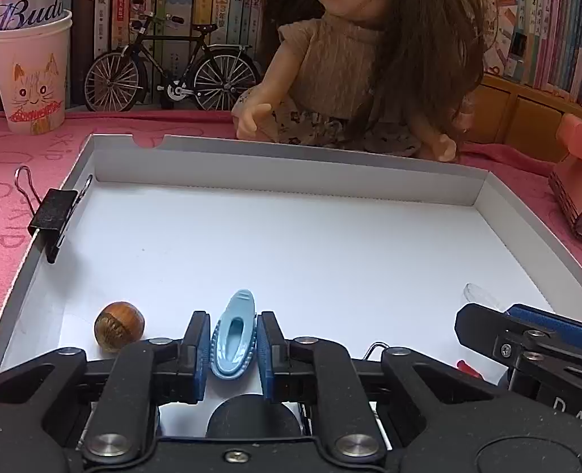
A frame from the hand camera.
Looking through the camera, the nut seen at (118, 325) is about 149mm away.
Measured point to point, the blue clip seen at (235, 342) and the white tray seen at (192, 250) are 81mm apart.
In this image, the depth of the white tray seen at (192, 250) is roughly 221mm.
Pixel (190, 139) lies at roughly 261mm from the camera.
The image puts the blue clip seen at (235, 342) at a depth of 154mm.
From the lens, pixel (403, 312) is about 215mm away.
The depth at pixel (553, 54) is 452mm.
